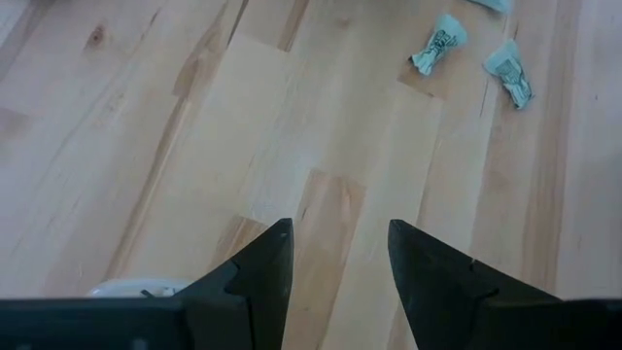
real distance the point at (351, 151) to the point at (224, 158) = 9.1 centimeters
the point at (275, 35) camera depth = 24.0 centimeters
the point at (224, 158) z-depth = 21.6 centimeters
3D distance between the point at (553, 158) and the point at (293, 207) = 22.7 centimeters
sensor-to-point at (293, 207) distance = 21.8 centimeters
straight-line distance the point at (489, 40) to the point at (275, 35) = 19.0 centimeters
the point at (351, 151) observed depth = 23.4 centimeters
